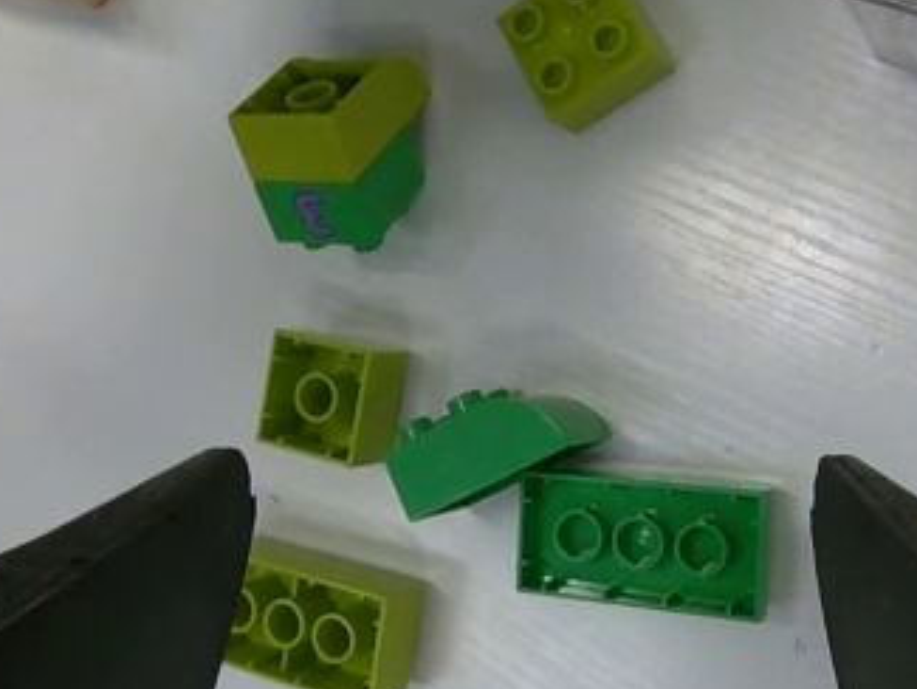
Question: Which appears later when sweeping across the photo from right to left, the square green brick near (334, 393) or the green block near (591, 55)?
Answer: the square green brick

Question: For an arm entering from the right edge of the camera's view, which of the green block near (591, 55) or the square green brick near (334, 393) is first in line?
Answer: the green block

Question: To line up the gripper with the lime brick near (328, 625), which way, left or right, should the lime brick near (328, 625) be moved in the camera's view?
Answer: right

Question: Trimming the image upward from its lower edge, which of the square green brick near (334, 393) or the green block near (591, 55) is the first to be trimmed off?
Answer: the square green brick

